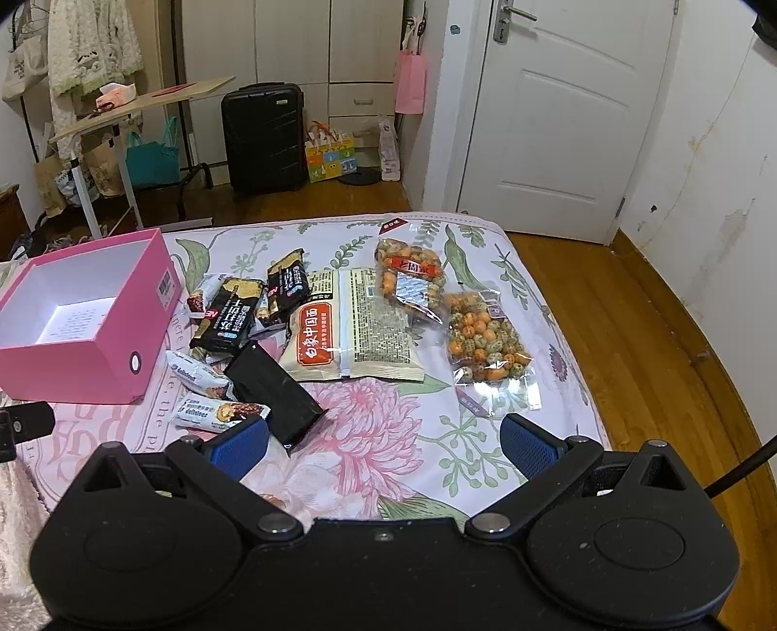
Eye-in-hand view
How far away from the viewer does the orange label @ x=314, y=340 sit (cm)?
The camera is 37.5 cm from the orange label @ x=314, y=340.
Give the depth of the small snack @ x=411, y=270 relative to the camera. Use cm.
Maybe 44.8 cm.
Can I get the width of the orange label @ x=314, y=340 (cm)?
Best guess: 3.5 cm.
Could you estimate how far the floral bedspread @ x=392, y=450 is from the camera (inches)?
It's 13.0 in away.
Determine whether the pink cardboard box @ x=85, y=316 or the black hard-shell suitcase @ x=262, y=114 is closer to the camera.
Going with the pink cardboard box.
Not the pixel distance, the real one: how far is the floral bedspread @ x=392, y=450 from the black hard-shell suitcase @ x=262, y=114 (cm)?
Approximately 155.4 cm.
